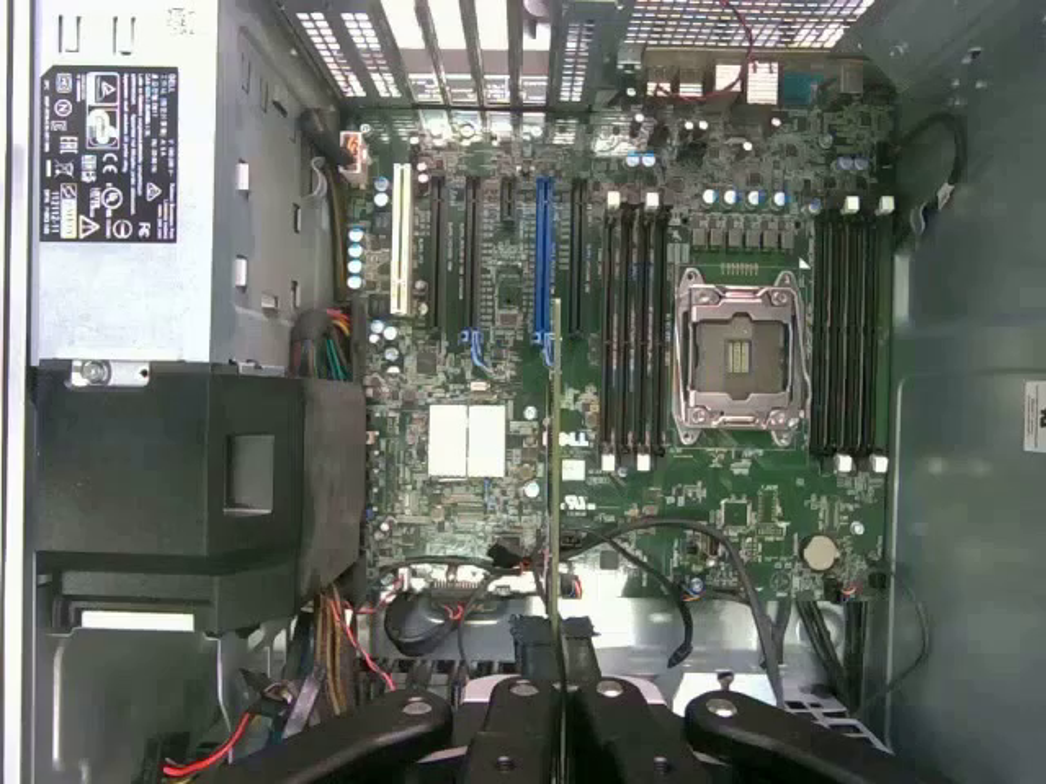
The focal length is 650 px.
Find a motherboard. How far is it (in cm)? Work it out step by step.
Location: (706, 244)
Endpoints: (366, 347), (888, 347)
Apparent span = 888 − 366 = 522 px
True span ≈ 31.1 cm
Depth = focal length × true span / apparent span = 650 × 31.1 / 522 = 38.7 cm
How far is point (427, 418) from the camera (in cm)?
38.0
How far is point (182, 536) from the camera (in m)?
0.23
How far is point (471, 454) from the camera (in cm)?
37.8
